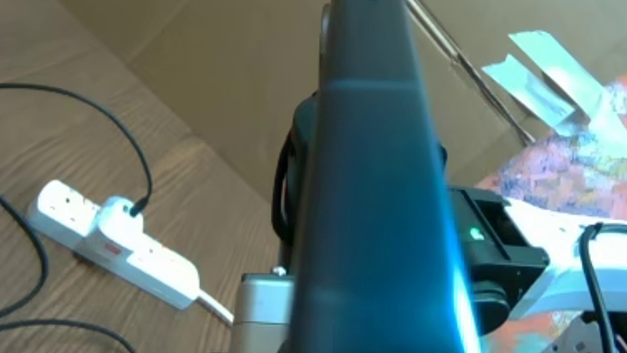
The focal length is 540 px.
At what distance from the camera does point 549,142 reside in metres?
0.99

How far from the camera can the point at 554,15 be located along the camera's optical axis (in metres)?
0.90

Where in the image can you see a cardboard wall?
(205,9)

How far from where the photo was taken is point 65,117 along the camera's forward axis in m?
0.72

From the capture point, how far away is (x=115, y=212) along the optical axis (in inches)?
22.39

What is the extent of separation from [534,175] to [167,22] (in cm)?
73.0

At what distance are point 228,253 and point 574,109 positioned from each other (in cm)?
66.0

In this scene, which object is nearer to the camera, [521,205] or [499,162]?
[521,205]

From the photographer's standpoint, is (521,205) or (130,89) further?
(130,89)

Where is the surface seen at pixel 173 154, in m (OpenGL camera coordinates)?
(-0.227, 0.037, -0.883)

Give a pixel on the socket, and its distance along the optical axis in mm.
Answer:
(115, 240), 550 mm

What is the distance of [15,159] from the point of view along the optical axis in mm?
590

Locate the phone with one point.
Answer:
(381, 190)

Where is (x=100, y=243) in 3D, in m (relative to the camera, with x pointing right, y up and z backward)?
(-0.217, -0.069, -0.554)

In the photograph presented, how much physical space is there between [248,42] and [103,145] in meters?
0.33

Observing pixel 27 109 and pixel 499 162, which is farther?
pixel 499 162

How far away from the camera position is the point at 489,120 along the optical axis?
3.197ft

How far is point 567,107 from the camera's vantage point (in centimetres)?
96.0

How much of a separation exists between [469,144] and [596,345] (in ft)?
1.97

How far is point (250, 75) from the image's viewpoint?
965 mm
